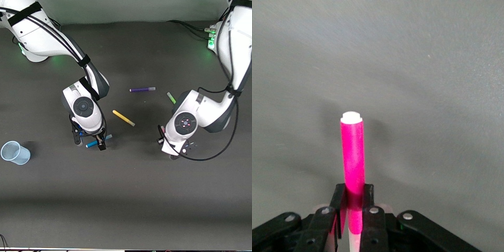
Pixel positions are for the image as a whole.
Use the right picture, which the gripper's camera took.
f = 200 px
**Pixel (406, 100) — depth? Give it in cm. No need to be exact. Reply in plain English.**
In camera coordinates, pixel (406, 100) has a depth of 18 cm.

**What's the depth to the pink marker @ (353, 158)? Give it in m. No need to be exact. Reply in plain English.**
From the lens, the pink marker @ (353, 158) is about 0.14 m away.

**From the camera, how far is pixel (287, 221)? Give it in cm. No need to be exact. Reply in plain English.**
Pixel (287, 221) has a depth from the camera of 10 cm.

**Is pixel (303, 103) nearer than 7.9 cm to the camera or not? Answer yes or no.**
no

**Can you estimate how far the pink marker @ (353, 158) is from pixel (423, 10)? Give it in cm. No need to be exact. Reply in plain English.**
The real-world distance between pixel (423, 10) and the pink marker @ (353, 158) is approximately 12 cm.

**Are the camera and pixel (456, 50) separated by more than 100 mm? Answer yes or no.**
yes

